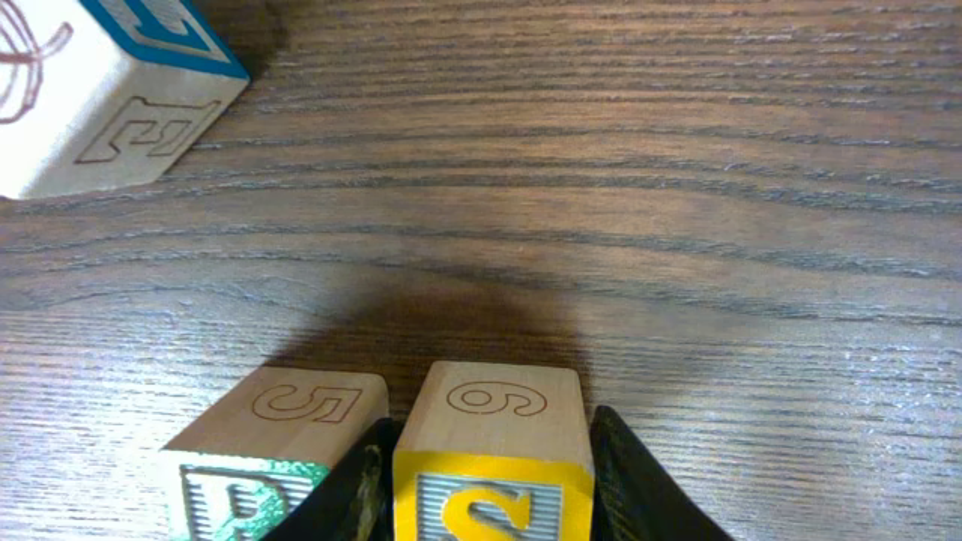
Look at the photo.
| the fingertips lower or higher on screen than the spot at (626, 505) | higher |
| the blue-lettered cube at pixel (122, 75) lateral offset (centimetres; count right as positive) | -4.7 |
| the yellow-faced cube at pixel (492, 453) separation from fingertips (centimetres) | 2.3 |
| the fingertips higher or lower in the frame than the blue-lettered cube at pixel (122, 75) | lower |
